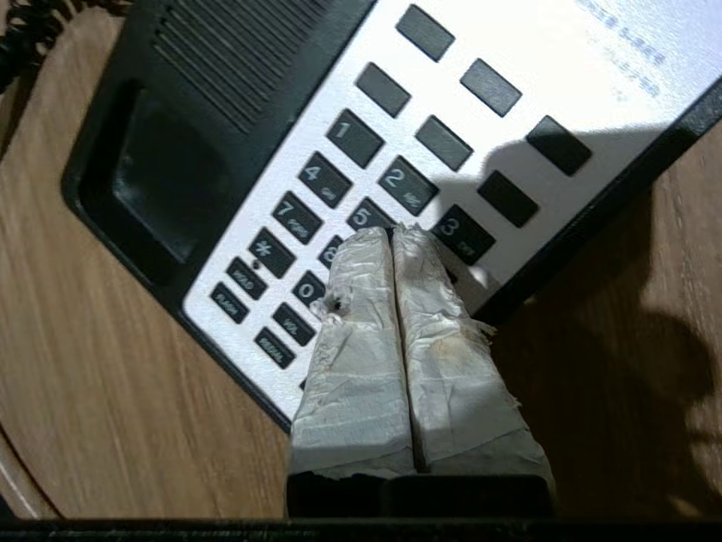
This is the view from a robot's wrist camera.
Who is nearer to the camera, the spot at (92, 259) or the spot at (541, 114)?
spot at (541, 114)
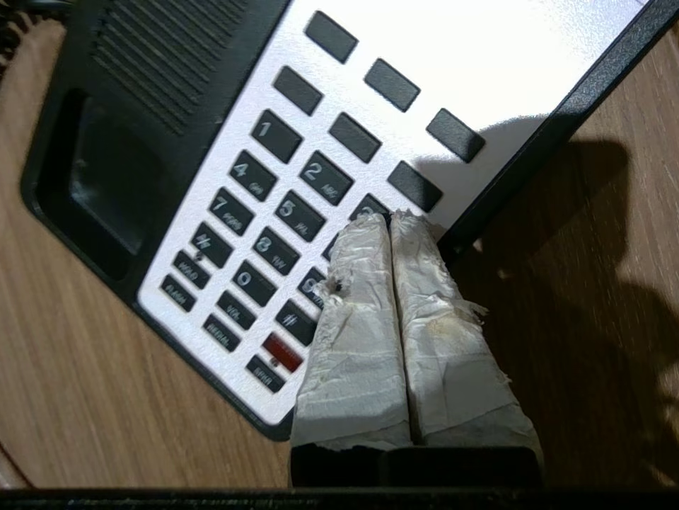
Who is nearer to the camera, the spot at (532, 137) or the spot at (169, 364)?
spot at (532, 137)
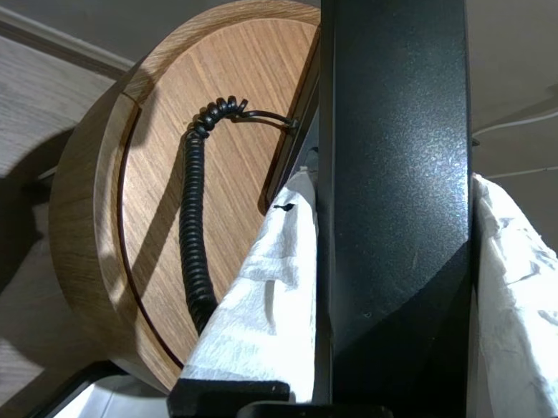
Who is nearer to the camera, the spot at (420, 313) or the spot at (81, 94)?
spot at (420, 313)
